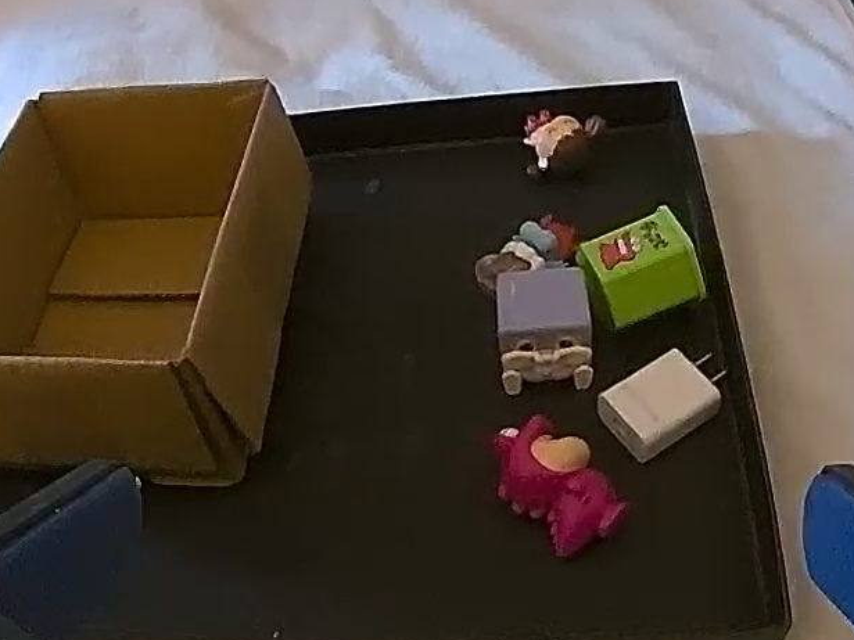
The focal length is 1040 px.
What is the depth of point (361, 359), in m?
0.54
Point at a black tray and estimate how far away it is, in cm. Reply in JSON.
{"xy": [386, 556], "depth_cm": 45.0}
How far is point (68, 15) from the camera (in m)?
0.89
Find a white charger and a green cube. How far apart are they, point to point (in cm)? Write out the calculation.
White charger: pixel (659, 406), depth ≈ 47.6 cm
Green cube: pixel (642, 265), depth ≈ 50.3 cm
Offset across the image ≈ 6.6 cm
Depth offset = 50.3 - 47.6 = 2.7 cm
Total distance = sqrt(offset across the image^2 + depth offset^2) = sqrt(6.6^2 + 2.7^2) = 7.1 cm
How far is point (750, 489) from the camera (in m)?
0.45
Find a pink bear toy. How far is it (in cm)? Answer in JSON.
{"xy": [559, 486], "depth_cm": 44.3}
